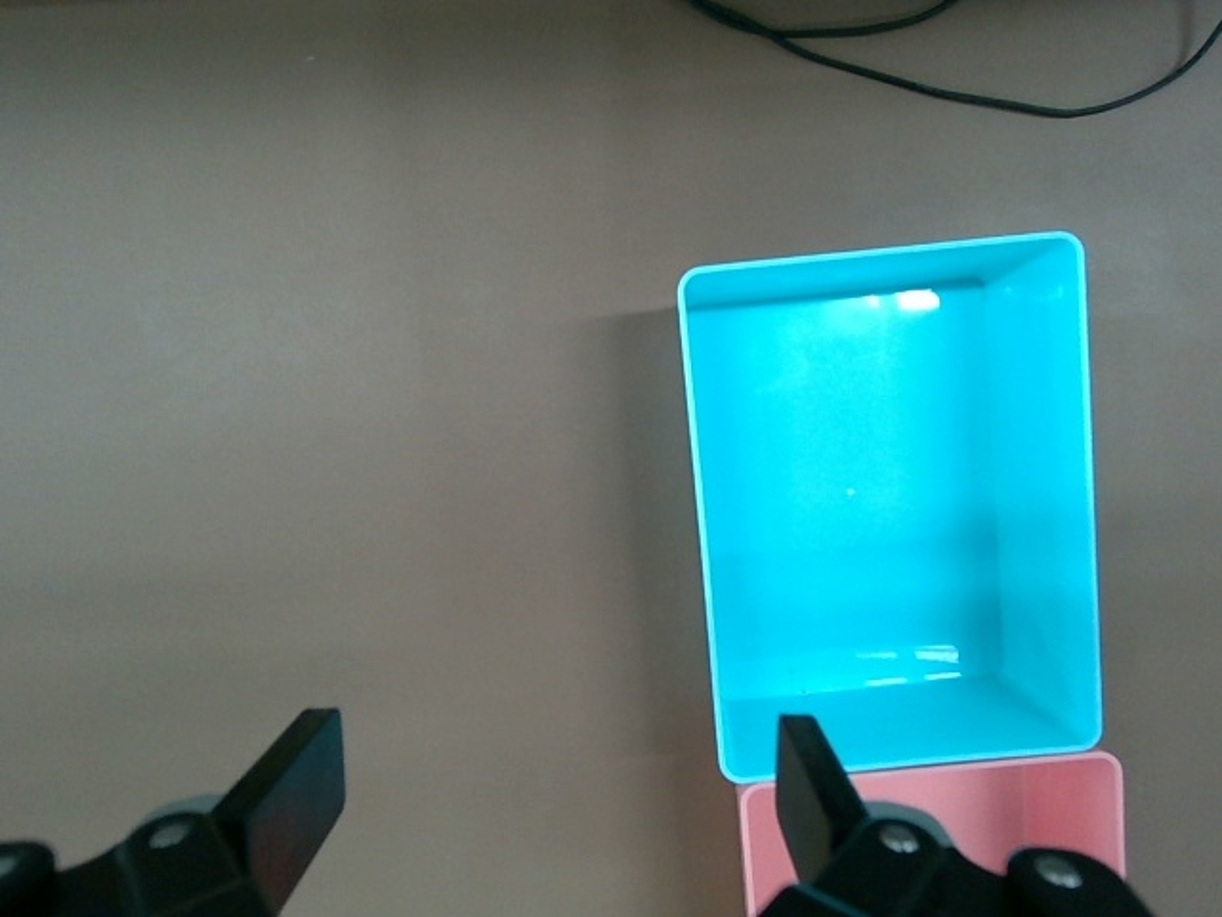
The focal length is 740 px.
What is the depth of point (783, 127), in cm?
52.4
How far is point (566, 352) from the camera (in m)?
0.539
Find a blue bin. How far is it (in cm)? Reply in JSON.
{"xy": [888, 400], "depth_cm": 53.3}
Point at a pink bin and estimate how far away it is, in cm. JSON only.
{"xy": [999, 807], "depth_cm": 55.7}
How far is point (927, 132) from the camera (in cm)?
52.3
